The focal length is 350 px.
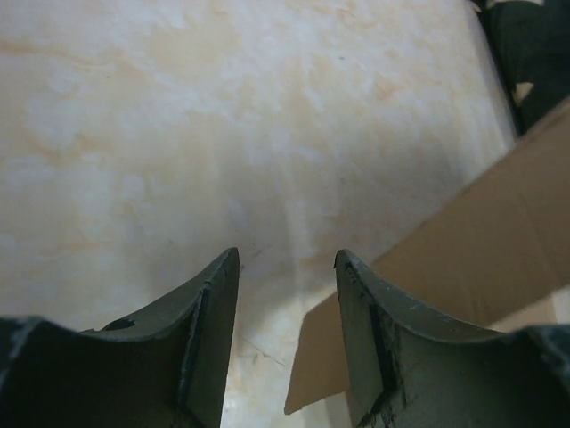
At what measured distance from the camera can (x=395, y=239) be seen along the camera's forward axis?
33.0cm

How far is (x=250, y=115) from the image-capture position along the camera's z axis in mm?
262

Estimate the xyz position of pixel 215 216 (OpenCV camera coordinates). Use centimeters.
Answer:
(-4.8, 0.1, 22.7)

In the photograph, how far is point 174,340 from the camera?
0.219ft

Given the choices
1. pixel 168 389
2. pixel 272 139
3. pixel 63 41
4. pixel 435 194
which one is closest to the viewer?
pixel 168 389

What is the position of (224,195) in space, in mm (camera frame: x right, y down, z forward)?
(-43, -13, 234)

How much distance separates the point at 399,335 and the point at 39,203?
181 millimetres

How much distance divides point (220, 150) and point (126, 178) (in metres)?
0.07

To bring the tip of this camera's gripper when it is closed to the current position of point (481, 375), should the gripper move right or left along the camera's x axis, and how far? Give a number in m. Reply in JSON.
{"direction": "right", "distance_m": 0.024}

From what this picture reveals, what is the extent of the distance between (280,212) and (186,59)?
125mm

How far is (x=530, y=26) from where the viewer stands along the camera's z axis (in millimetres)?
536

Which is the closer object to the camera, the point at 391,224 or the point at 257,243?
the point at 257,243

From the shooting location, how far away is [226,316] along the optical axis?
0.389ft

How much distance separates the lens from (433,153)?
410 millimetres

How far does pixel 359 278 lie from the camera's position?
10.9 centimetres

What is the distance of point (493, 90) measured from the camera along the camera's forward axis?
57.5cm

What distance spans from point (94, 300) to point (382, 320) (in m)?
0.15

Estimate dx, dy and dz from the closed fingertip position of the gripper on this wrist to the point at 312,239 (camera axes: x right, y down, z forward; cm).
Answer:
(1.6, 0.0, 12.1)

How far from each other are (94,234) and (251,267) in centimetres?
9.6

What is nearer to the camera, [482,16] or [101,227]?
[101,227]

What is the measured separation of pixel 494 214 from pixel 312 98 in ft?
0.61

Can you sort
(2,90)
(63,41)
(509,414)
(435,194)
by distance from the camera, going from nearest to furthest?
(509,414)
(2,90)
(63,41)
(435,194)

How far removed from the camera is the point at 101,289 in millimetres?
179

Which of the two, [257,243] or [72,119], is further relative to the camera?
[257,243]

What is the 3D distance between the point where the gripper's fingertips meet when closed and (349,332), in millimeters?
42

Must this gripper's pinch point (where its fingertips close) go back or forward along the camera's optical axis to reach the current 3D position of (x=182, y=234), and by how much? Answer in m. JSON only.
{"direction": "forward", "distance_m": 0.061}

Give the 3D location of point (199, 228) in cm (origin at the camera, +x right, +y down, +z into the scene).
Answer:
(-5.6, 0.9, 21.8)
